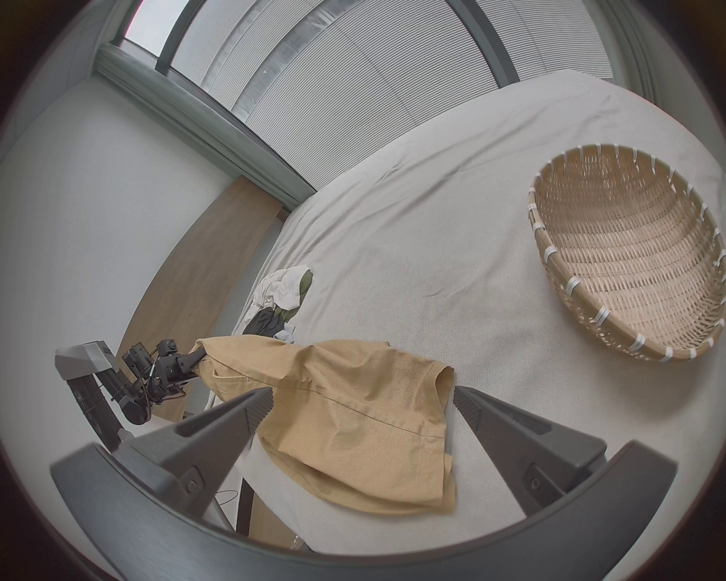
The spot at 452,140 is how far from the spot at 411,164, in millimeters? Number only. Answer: 154
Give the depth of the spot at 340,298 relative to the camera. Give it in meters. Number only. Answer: 0.439
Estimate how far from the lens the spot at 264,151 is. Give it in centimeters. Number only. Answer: 100.4
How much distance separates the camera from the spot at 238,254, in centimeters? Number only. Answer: 103.3
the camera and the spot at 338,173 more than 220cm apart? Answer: No
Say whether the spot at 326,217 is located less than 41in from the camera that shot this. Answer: Yes
